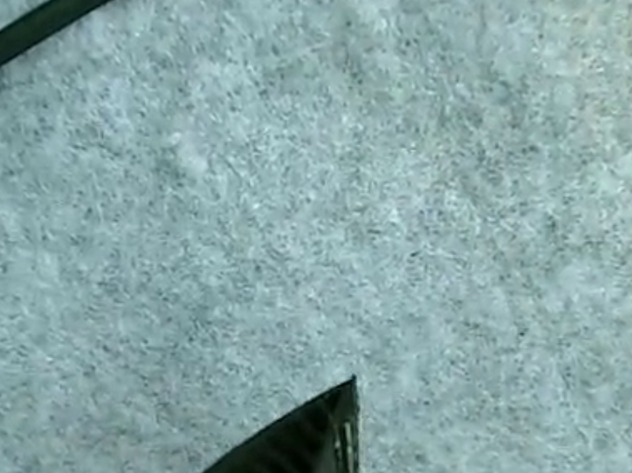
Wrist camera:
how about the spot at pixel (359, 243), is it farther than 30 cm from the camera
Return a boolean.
false
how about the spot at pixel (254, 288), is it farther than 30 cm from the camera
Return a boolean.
false
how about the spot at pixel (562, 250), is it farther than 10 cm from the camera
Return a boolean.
true
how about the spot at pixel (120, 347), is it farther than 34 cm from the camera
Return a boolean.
false
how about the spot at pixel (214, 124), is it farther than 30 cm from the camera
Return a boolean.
false
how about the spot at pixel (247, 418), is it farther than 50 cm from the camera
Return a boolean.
false
